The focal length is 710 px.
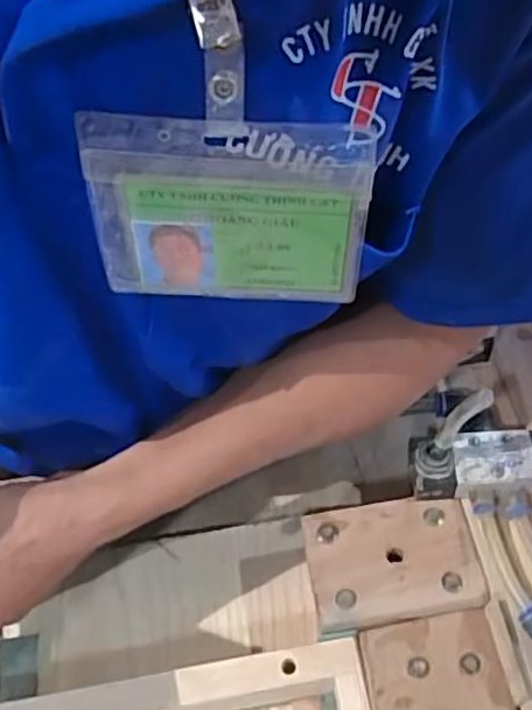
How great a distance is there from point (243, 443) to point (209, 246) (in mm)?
152

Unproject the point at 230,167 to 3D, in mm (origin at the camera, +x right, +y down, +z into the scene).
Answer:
(-12, -65, 246)

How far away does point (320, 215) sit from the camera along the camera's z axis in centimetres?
25.9

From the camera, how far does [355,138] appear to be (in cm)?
24.2

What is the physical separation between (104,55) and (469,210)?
16.3 cm

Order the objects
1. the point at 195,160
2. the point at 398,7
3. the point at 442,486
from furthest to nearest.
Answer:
the point at 442,486 → the point at 195,160 → the point at 398,7

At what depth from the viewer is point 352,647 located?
40.8 centimetres

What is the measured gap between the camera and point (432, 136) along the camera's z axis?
250 millimetres

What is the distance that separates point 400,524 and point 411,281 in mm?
172

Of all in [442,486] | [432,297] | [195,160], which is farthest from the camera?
[442,486]

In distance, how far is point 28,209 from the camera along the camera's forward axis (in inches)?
10.44

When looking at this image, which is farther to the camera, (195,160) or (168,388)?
(168,388)

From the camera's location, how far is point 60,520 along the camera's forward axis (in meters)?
0.39

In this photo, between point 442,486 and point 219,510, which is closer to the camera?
point 442,486

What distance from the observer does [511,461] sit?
0.43 metres

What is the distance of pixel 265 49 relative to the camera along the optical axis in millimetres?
217

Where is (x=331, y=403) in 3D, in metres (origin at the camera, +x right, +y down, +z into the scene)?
(0.037, 0.027, 0.391)

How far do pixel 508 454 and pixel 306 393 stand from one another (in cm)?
13.8

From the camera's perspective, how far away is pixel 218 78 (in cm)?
22.2

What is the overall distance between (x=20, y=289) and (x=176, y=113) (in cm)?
11.3

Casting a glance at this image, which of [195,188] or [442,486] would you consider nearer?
[195,188]

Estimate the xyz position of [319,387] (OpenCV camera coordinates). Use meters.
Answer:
(0.029, 0.018, 0.390)

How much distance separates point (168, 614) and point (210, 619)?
2.9 cm
